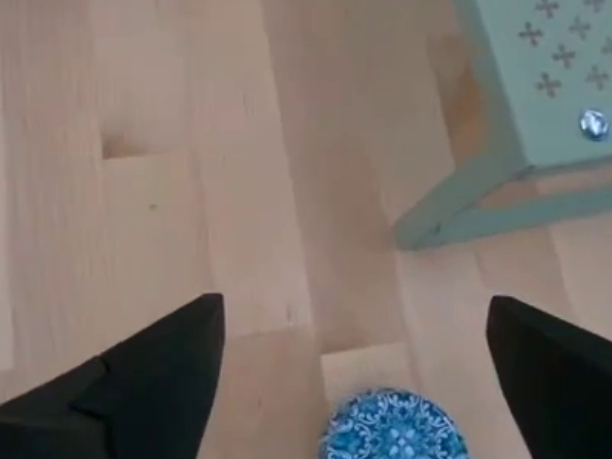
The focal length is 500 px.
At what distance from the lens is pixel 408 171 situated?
268 mm

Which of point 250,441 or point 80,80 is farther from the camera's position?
point 80,80

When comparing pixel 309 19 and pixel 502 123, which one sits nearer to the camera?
pixel 502 123

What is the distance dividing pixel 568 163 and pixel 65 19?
0.841ft

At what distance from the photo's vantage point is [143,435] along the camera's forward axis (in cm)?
6.9

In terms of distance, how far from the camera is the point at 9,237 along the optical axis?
23.7cm

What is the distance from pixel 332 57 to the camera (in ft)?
0.912

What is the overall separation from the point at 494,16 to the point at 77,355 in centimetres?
21.6

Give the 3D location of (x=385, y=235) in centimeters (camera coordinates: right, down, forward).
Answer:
(4.2, 0.3, 25.8)

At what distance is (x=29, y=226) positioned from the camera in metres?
0.239

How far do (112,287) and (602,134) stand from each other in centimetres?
20.8

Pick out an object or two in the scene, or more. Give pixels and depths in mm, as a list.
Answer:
- blue patterned tin (394, 450): 200 mm

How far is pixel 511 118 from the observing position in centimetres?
13.4

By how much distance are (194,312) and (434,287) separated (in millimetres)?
183

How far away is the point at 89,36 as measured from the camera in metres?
0.264

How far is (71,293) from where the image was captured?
0.234 metres

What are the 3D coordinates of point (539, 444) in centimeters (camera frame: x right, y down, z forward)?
(4.1, 3.8, 8.6)

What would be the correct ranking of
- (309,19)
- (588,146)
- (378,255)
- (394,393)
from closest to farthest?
(588,146) → (394,393) → (378,255) → (309,19)
